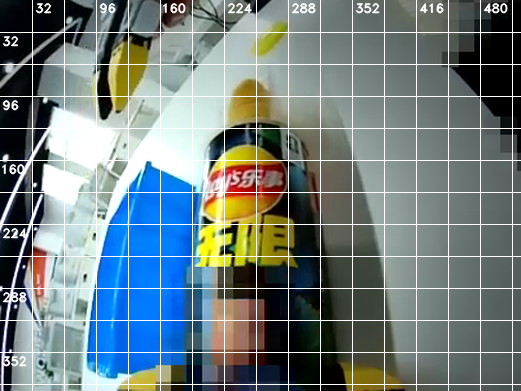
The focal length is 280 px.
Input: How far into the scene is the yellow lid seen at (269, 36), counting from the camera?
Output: It's 14.5 in away.
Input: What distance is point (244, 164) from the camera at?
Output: Roughly 5.3 in from the viewpoint.
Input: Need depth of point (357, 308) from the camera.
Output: The camera is 4.7 in from point (357, 308).
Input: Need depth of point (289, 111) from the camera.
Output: 9.5 in.
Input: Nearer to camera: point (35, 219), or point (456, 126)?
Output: Closer: point (456, 126)
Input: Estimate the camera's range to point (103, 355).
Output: Point (103, 355) sits about 10.4 in away.
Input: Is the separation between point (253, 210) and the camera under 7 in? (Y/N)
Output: Y
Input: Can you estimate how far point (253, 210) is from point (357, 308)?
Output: About 2.8 in apart.
